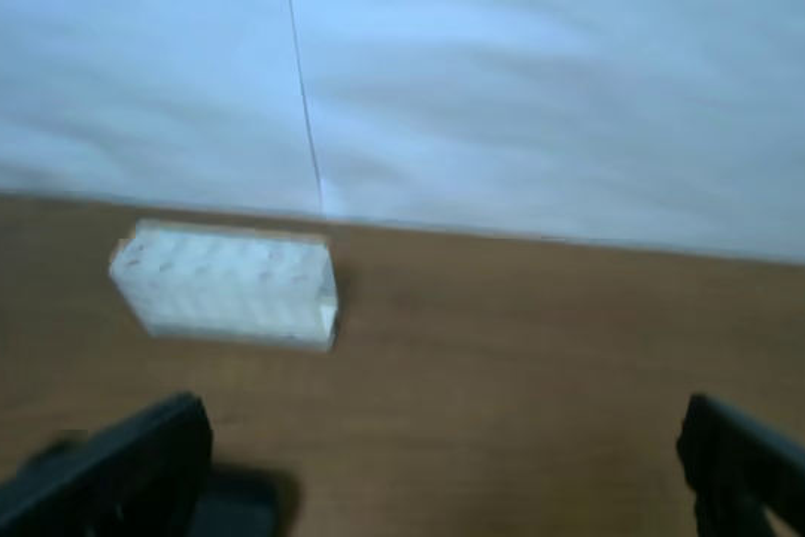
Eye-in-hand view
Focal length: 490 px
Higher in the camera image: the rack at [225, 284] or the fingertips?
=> In the camera image, the rack at [225, 284] appears higher than the fingertips.
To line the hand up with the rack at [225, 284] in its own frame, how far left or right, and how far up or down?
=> It's 0.190m to the left and 0.130m down.
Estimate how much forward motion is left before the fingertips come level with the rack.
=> 0.282m along the approach axis.
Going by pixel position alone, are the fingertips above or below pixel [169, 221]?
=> In the image, the fingertips are below pixel [169, 221].
